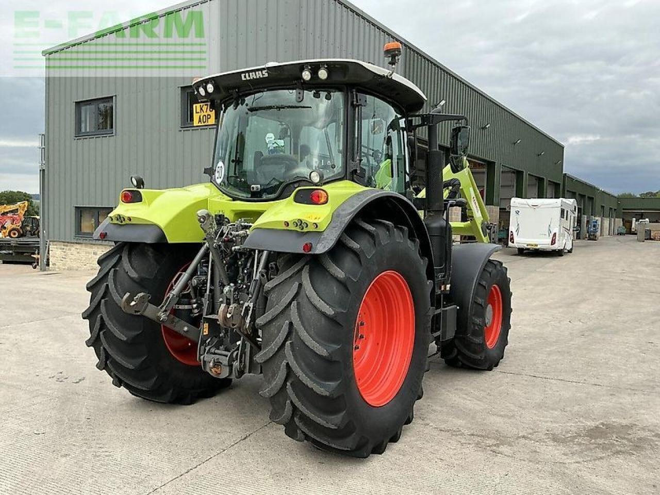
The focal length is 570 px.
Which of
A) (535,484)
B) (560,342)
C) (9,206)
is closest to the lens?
(535,484)

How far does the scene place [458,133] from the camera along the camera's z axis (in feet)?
16.1

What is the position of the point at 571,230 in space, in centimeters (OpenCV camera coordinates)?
(1096, -76, 2577)

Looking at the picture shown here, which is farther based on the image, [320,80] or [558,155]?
[558,155]

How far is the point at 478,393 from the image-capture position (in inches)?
188

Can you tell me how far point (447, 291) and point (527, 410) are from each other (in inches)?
46.1

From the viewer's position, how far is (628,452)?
11.8 feet

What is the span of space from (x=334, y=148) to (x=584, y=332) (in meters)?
5.40

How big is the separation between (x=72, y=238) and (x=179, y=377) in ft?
44.7

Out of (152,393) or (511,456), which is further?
(152,393)

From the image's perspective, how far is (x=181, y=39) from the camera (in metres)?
13.5

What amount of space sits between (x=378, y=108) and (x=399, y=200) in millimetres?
855

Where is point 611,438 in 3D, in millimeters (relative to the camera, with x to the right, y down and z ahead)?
(1904, 1290, 3844)

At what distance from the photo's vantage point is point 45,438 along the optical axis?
365 centimetres

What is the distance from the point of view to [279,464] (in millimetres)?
3289

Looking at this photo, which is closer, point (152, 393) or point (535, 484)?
point (535, 484)

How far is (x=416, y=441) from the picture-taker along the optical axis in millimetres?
3691

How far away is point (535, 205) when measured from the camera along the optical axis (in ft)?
77.7

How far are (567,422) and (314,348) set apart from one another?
2233mm

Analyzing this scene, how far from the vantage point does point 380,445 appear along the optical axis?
345cm

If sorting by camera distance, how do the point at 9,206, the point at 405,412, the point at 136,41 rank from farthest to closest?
the point at 9,206
the point at 136,41
the point at 405,412

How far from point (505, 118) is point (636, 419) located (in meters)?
25.3

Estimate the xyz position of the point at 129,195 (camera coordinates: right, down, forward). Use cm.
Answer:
(-145, -38, 410)
